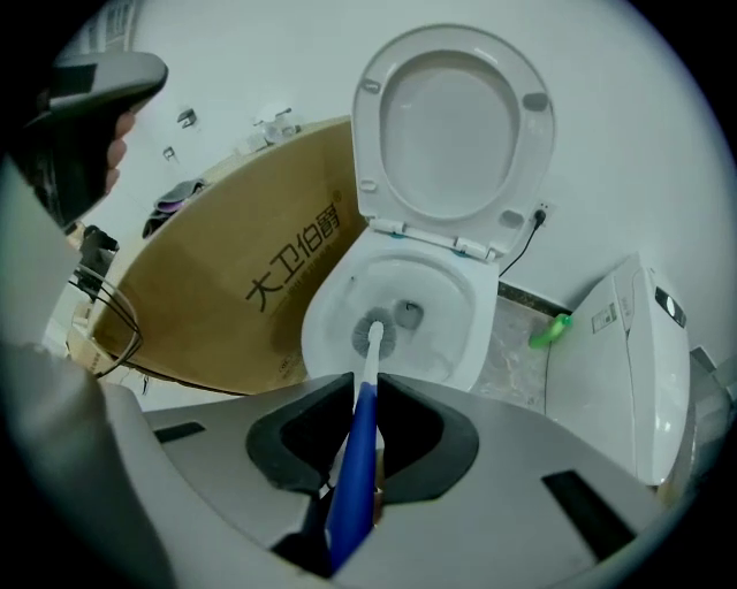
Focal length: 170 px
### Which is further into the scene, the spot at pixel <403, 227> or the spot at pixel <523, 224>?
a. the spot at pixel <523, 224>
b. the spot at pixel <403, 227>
b.

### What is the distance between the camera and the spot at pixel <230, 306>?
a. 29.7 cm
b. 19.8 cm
a.

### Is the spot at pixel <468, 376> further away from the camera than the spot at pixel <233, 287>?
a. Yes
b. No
b.

